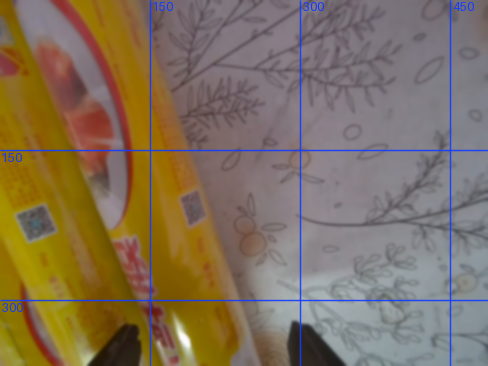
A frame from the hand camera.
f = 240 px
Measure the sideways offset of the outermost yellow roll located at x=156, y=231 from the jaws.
Probably 2.0 centimetres to the left.
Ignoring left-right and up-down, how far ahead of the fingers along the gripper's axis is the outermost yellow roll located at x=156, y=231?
0.8 centimetres more.
